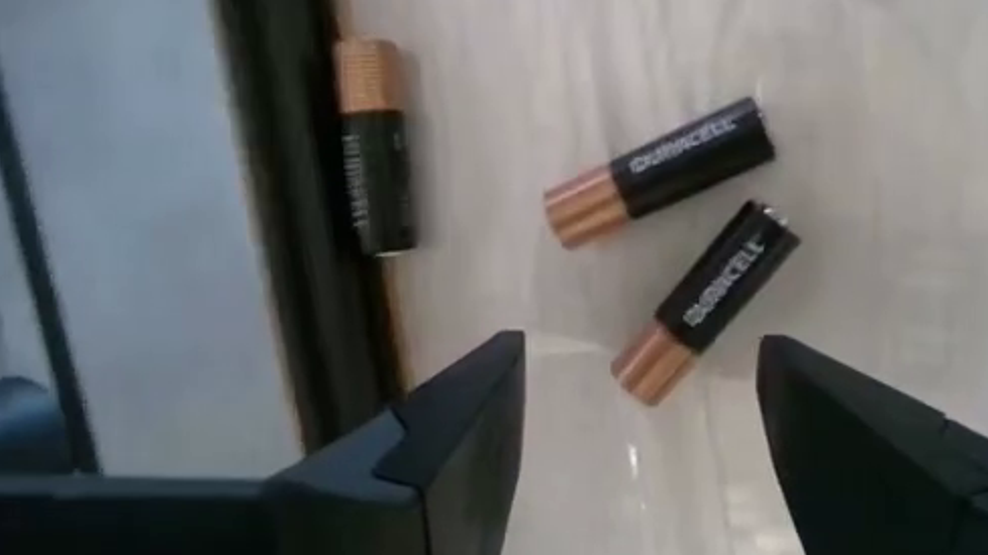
the black frame rail at (287, 190) fingertip range: 92 mm
